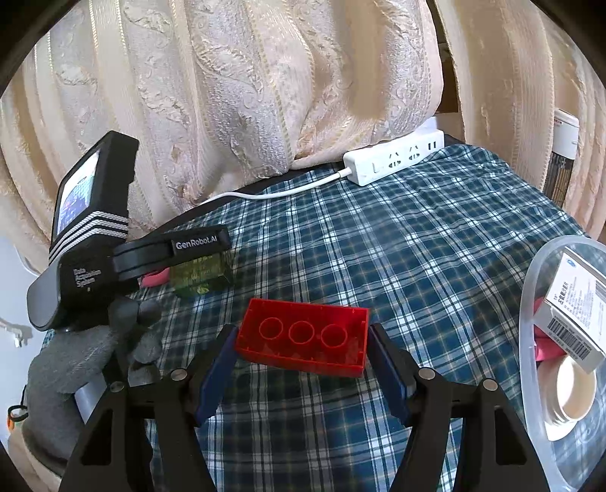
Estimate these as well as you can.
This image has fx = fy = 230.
The z-distance from the camera to pixel (238, 80) is 21.2 centimeters.
The z-distance from the camera to pixel (219, 105) is 23.4 centimeters.
The estimated depth of pixel (276, 302) from the camera is 11.8 centimeters.
Pixel (149, 131) sits 28.7 centimeters from the camera.
